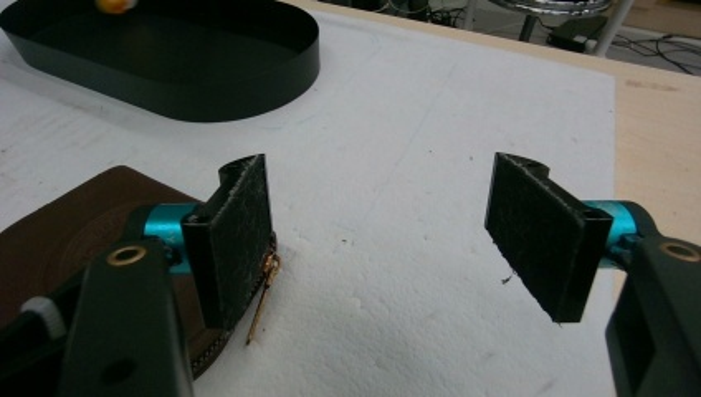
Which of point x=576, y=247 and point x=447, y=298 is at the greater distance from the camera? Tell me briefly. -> point x=447, y=298
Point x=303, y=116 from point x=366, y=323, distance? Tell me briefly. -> Roughly 158 mm in a straight line.
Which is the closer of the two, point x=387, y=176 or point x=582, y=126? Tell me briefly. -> Closer: point x=387, y=176
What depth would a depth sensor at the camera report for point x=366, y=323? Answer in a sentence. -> Its depth is about 155 mm.
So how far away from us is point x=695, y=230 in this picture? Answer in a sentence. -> I'd say 197 mm.
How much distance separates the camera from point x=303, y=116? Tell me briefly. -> Around 259 mm.
